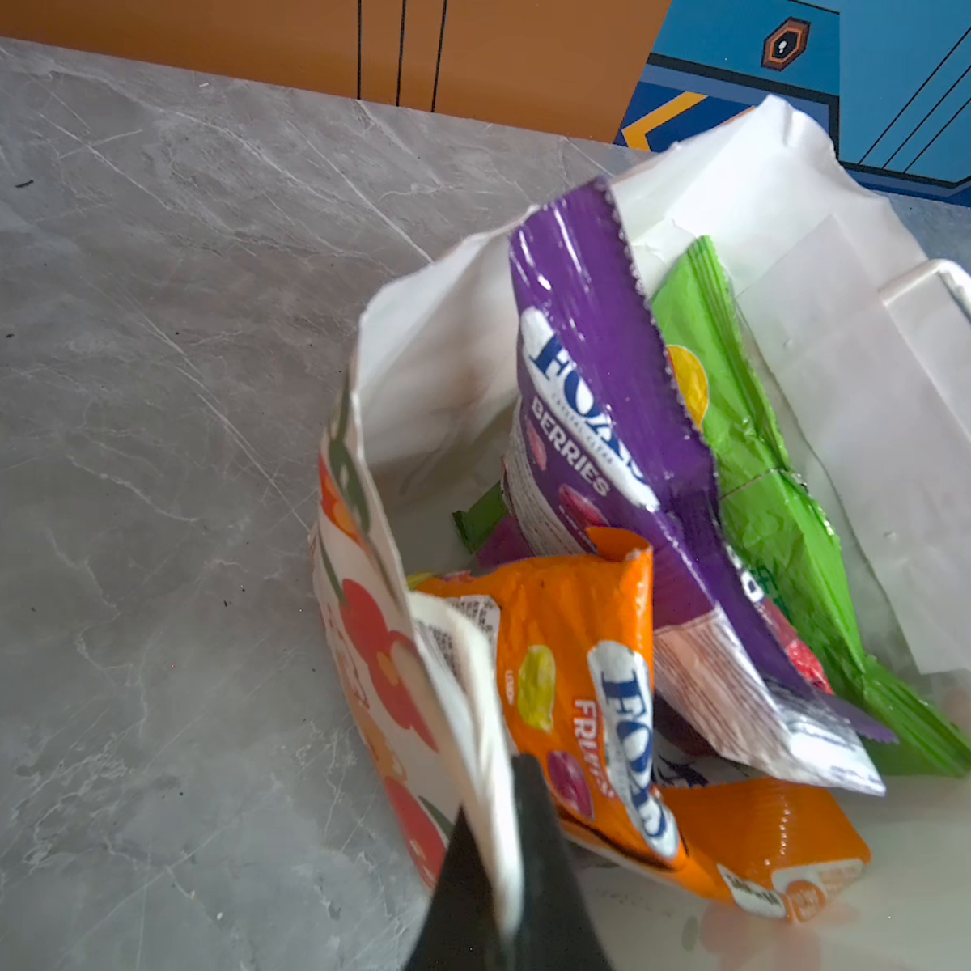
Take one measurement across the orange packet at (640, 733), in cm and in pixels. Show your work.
Physical size ≈ 9.9 cm
Endpoints: (515, 561), (774, 917)
Size in the image = √((774 − 515)² + (917 − 561)²) = 440 px
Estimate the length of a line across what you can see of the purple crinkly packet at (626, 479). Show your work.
Physical size ≈ 11.1 cm
Endpoints: (510, 255), (781, 777)
Size in the image = √((781 − 510)² + (777 − 255)²) = 588 px
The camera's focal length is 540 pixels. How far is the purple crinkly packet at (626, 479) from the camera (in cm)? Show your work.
Depth = focal length × physical size / size in the image = 540 × 11.1 / 588 = 10.2 cm
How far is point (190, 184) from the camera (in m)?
0.433
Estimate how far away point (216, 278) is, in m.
0.404
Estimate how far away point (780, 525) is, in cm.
16.8
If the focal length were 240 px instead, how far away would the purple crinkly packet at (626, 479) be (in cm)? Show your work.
Depth = focal length × physical size / size in the image = 240 × 11.1 / 588 = 4.5 cm
